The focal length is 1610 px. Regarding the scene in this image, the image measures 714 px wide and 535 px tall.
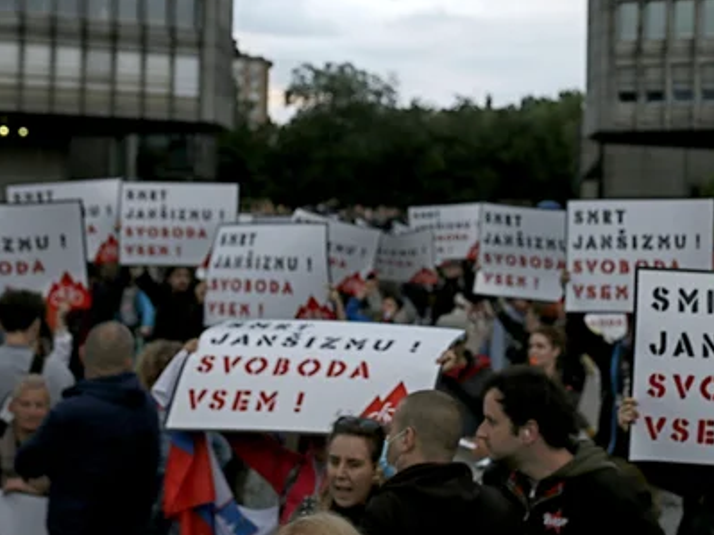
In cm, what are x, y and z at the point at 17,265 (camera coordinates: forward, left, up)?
(1228, 253, 1)

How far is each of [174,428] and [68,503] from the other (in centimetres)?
64

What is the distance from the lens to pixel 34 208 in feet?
39.9

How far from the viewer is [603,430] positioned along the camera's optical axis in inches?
436

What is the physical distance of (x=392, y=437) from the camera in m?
5.08

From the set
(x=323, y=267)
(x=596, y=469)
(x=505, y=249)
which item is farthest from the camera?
(x=505, y=249)

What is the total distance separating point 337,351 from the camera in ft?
24.6

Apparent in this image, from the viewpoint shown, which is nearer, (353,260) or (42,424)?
(42,424)

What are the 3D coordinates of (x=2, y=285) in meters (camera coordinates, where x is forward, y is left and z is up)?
(12.37, 2.66, -0.14)

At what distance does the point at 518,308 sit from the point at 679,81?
204 ft

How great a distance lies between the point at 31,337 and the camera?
28.0ft

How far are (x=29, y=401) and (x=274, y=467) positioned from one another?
1174 millimetres

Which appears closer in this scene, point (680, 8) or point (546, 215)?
point (546, 215)

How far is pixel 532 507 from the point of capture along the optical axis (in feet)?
17.6

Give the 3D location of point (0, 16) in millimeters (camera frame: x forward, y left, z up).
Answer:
(71781, 15409, 10870)

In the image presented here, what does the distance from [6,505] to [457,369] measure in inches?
147

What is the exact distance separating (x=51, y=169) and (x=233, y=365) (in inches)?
2800

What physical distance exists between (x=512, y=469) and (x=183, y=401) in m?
2.40

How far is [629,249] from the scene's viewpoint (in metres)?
11.7

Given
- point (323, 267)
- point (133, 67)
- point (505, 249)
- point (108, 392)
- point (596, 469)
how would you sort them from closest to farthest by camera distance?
point (596, 469), point (108, 392), point (323, 267), point (505, 249), point (133, 67)

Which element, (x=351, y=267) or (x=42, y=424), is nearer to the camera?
(x=42, y=424)

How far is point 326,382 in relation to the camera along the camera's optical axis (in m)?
7.34

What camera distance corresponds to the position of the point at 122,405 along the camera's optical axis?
7149mm
